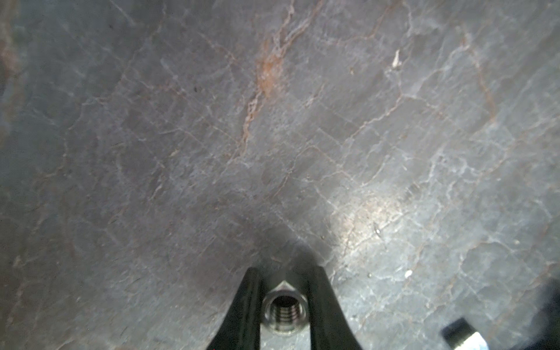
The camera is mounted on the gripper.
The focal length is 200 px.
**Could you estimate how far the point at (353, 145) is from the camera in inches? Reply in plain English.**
Somewhere near 3.5 in.

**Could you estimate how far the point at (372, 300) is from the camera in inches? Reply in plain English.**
Somewhere near 3.9 in.

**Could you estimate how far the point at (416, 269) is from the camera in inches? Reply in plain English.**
Somewhere near 3.8 in.

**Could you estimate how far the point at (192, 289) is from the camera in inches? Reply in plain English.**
Somewhere near 3.8 in.

